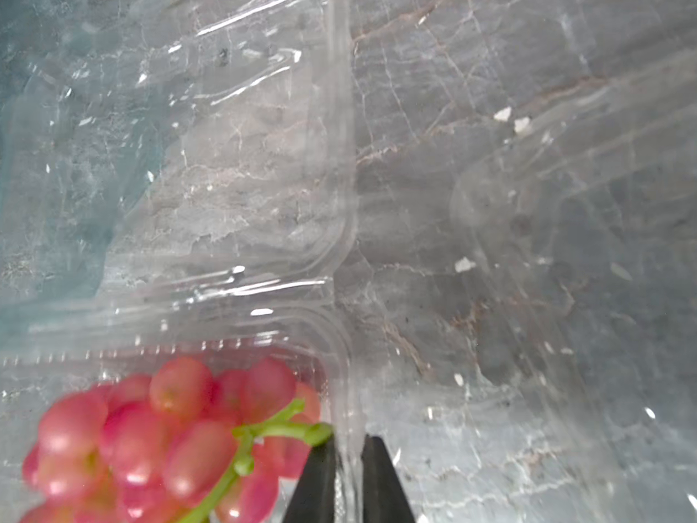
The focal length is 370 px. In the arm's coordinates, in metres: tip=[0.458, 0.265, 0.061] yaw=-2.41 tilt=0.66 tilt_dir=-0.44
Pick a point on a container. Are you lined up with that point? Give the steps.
Container: pixel (180, 164)
Spot straight below the gripper: (356, 452)
Error right in the image ≈ -0.100 m
Error up in the image ≈ 0.094 m
Image right, in the arm's axes = (cos(yaw), sin(yaw)) = (cos(-2.41), sin(-2.41)) = (-0.744, -0.668)
Image up, in the arm's axes = (-sin(yaw), cos(yaw)) = (0.668, -0.744)
Move = error right × image right + error up × image up = -0.100 × (-0.744, -0.668) + 0.094 × (0.668, -0.744) = (0.137, -0.003) m
Target = tip + move = (0.458, 0.265) + (0.137, -0.003) = (0.595, 0.262) m
Length of the move = √(0.137² + (-0.003)²) = 0.137 m
Lined up (within 0.02 m)? 0.137 ≥ 0.02, so no
